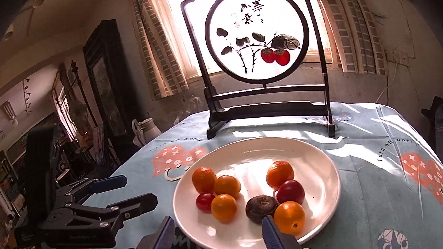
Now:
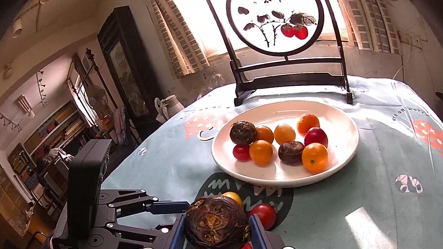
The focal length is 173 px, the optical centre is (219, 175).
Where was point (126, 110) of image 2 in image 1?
[105, 129]
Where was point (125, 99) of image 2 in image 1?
[104, 117]
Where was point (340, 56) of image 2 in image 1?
[323, 83]
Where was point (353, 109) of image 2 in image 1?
[335, 143]
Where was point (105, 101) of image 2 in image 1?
[85, 117]
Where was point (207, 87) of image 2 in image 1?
[185, 110]
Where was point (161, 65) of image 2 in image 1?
[142, 85]
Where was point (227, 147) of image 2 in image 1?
[190, 195]
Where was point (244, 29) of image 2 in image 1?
[222, 53]
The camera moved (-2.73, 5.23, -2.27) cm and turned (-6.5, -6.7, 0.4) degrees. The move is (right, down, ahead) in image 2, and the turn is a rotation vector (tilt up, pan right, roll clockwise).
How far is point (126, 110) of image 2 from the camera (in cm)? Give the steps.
Same point in image 1: (105, 129)
Lens distortion: too large to triangulate
Depth ≈ 171.5 cm
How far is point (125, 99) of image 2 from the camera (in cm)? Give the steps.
Same point in image 1: (104, 117)
Lens distortion: too large to triangulate
Depth ≈ 163.5 cm
